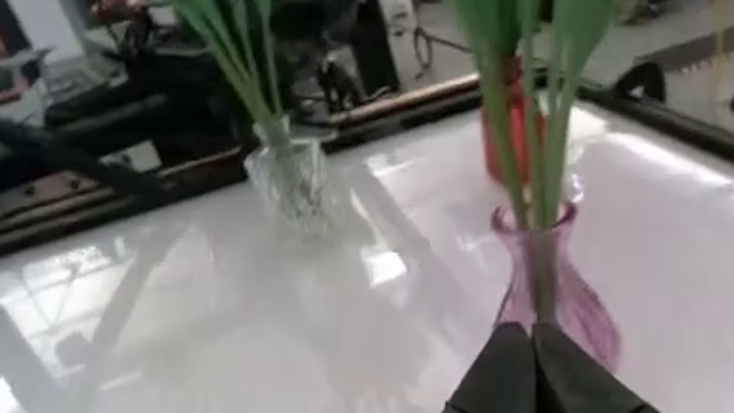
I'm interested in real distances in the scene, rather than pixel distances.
Query: Give an estimate of the distance between the point at (438,400) and the point at (488,71). Round it.
Result: 18 centimeters
Query: Who is nearer to the camera, the point at (488,71) or the point at (339,327)?
Result: the point at (488,71)
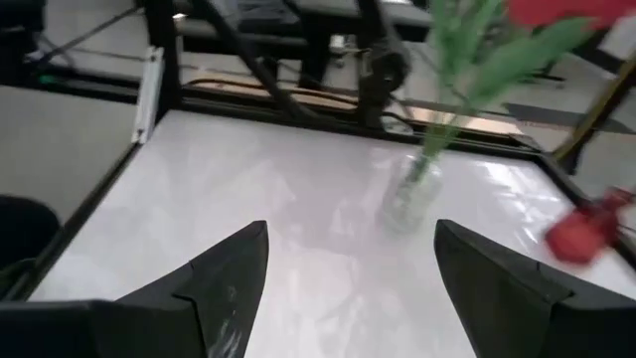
Query: Give an estimate of the distance between the point at (259,208) and the point at (96,281). Round it.
Result: 19 centimeters
Query: Who is nearer to the camera, the point at (404,118) or the point at (225,35)?
Result: the point at (225,35)
